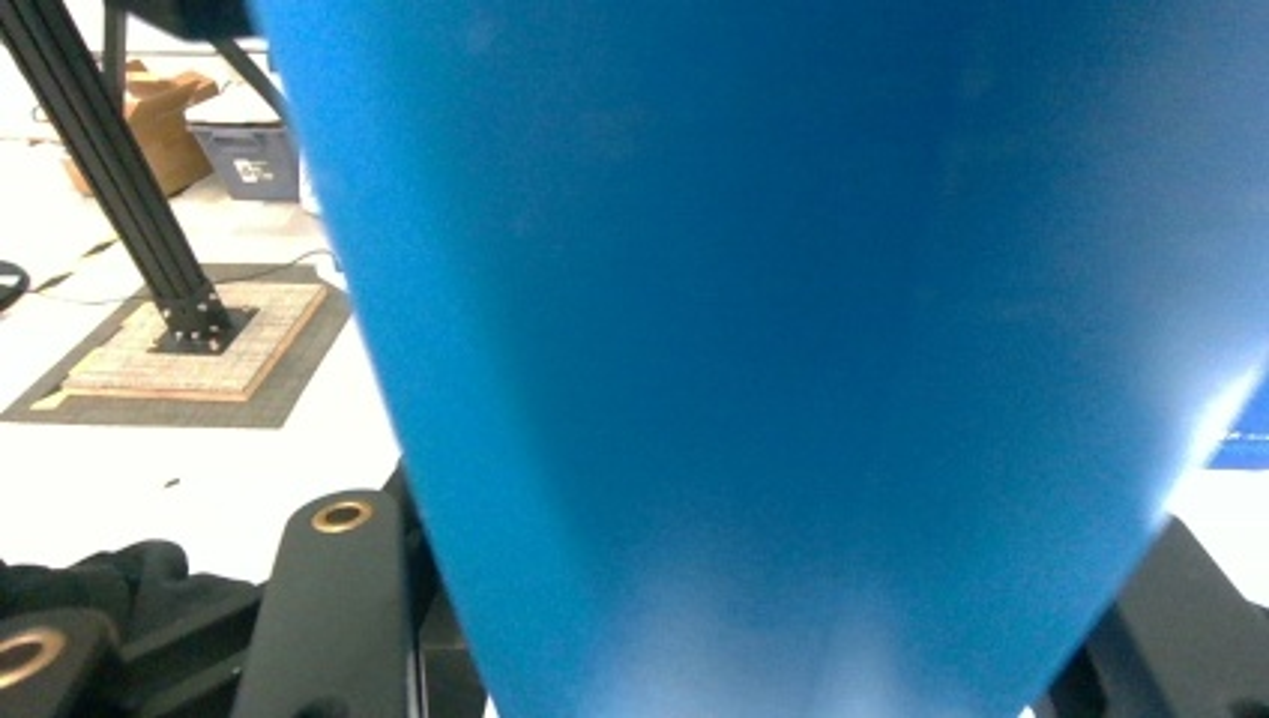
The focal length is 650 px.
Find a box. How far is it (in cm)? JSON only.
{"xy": [234, 124], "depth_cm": 214.6}
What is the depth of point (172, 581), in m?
0.40
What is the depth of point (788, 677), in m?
0.07
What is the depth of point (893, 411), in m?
0.05
